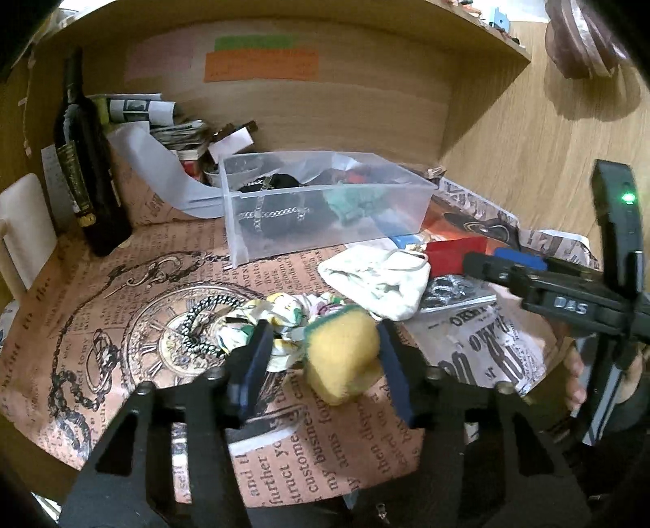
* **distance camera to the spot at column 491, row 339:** 17.7 cm.
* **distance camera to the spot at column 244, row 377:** 7.5 cm.
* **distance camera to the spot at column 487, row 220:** 40.9 cm.
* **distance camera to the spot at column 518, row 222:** 33.2 cm.
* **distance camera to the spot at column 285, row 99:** 38.7 cm.
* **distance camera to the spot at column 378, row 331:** 10.6 cm.
